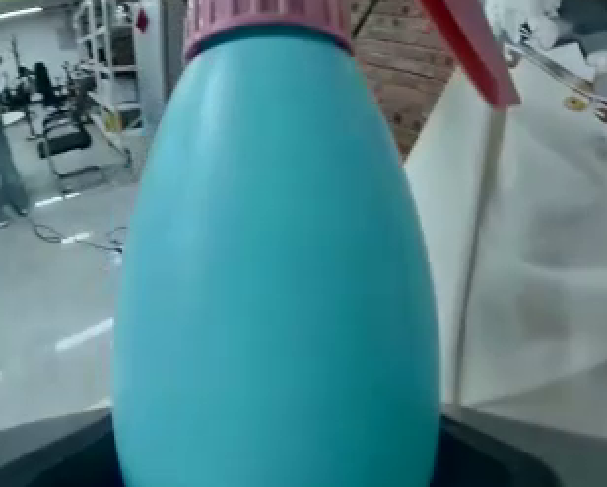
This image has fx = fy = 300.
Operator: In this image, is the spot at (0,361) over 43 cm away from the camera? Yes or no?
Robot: yes
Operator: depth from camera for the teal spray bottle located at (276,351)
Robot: 5.4 cm
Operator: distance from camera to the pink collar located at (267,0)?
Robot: 6.1 cm
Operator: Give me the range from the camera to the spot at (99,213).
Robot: 206.2 cm
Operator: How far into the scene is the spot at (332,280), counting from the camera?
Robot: 5.8 cm
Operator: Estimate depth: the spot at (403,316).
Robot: 6.2 cm
